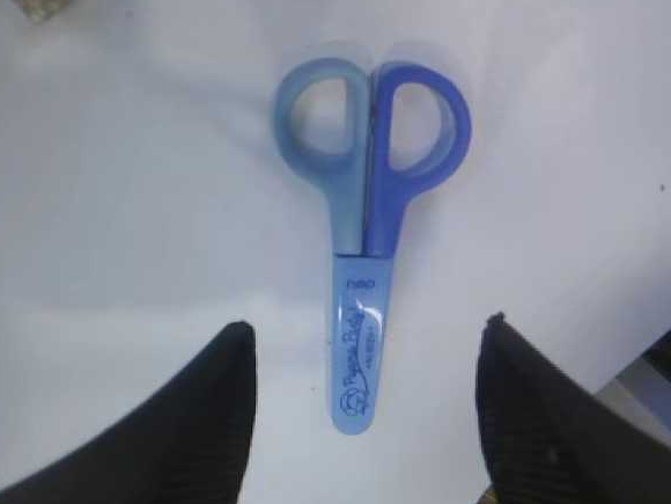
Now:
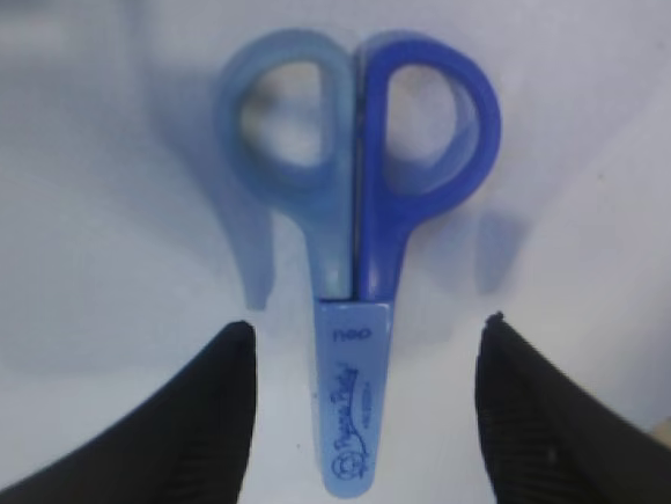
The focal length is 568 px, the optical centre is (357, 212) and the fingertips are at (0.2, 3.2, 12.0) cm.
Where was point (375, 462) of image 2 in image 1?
[375, 400]
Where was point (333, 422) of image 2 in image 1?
[343, 360]
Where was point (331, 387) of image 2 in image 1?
[343, 329]
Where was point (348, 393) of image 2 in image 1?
[356, 335]
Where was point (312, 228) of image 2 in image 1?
[334, 198]
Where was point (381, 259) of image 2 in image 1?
[385, 224]
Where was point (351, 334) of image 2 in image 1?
[359, 283]
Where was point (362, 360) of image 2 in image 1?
[368, 307]
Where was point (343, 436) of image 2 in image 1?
[350, 374]
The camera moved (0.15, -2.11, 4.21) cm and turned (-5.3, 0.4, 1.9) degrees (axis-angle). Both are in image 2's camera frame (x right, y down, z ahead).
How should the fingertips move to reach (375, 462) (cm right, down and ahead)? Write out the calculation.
Same point in image 1: (375, 400)
Lens distortion: small
Corrected for the turn = (375, 400) rotated by (5.3, -0.4, -1.9) degrees = (376, 343)
Disparity in y = 343 - 462 = -119 px
Pixels from centre = 343 - 212 = 131 px
Depth = (focal length * move down - pixels from centre * move ahead) / disparity = (568 * (-2.11) - 131 * 4.21) / (-119) = (-1198.48 - 551.51) / (-119) = -1749.99 / (-119) = 14.7 cm
Right of the camera = (x - centre x) * depth / focal length = (375 - 357) * 14.7 / 568 = 0.5 cm
Down from the camera = (y - centre y) * depth / focal length = (462 - 212) * 14.7 / 568 = 6.5 cm
From the fingertips = (right, down, depth) - fingertips = (0.5, 6.5, 14.7) - (0.2, 3.2, 12.0) = (0.3, 3.3, 2.7) cm
Between the fingers? no
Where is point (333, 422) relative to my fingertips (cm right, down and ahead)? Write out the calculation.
Same point in image 1: (343, 360)
Lens distortion: small
Corrected for the turn = (343, 360) rotated by (5.3, -0.4, -1.9) degrees = (343, 306)
Disparity in y = 306 - 422 = -116 px
Pixels from centre = 306 - 212 = 94 px
Depth = (focal length * move down - pixels from centre * move ahead) / disparity = (568 * (-2.11) - 94 * 4.21) / (-116) = (-1198.48 - 395.74) / (-116) = -1594.22 / (-116) = 13.7 cm
Right of the camera = (x - centre x) * depth / focal length = (333 - 357) * 13.7 / 568 = -0.6 cm
Down from the camera = (y - centre y) * depth / focal length = (422 - 212) * 13.7 / 568 = 5.1 cm
From the fingertips = (right, down, depth) - fingertips = (-0.6, 5.1, 13.7) - (0.2, 3.2, 12.0) = (-0.8, 1.9, 1.7) cm
Between the fingers? no
